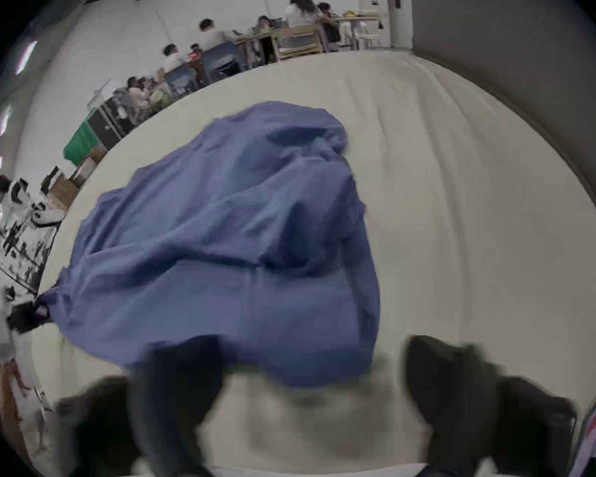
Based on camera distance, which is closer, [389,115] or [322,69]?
[389,115]

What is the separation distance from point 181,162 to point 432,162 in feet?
1.140

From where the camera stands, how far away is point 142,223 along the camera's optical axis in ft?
0.760

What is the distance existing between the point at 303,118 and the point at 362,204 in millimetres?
142

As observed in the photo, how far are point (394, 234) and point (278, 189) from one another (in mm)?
91

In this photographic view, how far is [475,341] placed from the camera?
86 millimetres

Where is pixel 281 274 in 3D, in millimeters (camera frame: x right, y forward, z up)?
(-11, 137, -24)

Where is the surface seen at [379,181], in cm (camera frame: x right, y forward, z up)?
(7.5, 17.4, 5.4)

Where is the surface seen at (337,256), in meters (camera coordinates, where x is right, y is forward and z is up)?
(0.028, 0.140, -0.013)

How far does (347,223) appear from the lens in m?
0.147

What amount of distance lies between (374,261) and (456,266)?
63mm

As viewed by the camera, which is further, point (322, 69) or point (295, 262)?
point (322, 69)

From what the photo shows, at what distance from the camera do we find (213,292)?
140mm

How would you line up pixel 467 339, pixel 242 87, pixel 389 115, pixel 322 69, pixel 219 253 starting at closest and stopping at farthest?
1. pixel 467 339
2. pixel 219 253
3. pixel 389 115
4. pixel 322 69
5. pixel 242 87

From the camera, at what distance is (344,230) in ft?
0.475

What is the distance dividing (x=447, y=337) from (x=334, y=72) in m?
0.592

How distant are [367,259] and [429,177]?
0.364ft

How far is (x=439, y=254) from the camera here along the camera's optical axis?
0.125m

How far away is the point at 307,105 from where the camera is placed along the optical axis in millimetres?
300

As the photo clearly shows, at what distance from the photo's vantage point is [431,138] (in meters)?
0.195

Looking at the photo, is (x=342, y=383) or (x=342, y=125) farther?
(x=342, y=125)

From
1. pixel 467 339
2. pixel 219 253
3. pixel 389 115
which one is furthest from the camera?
pixel 389 115

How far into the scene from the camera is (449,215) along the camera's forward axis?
0.454ft
